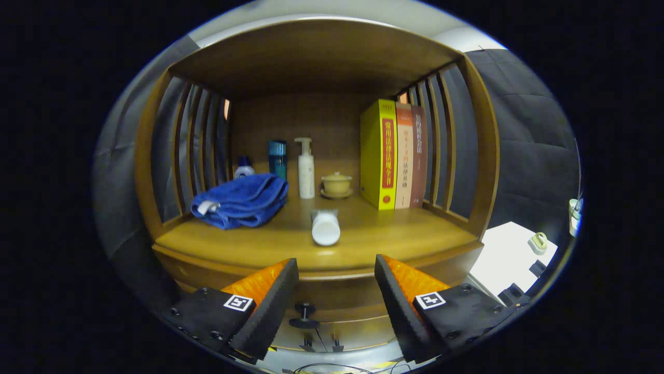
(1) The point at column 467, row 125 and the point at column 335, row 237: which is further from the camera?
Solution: the point at column 467, row 125
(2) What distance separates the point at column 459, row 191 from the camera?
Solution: roughly 83.2 cm
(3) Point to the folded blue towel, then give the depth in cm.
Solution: column 240, row 200, 26.1 cm
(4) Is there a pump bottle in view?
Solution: yes
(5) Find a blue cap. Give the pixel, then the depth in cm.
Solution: column 244, row 168, 42.8 cm
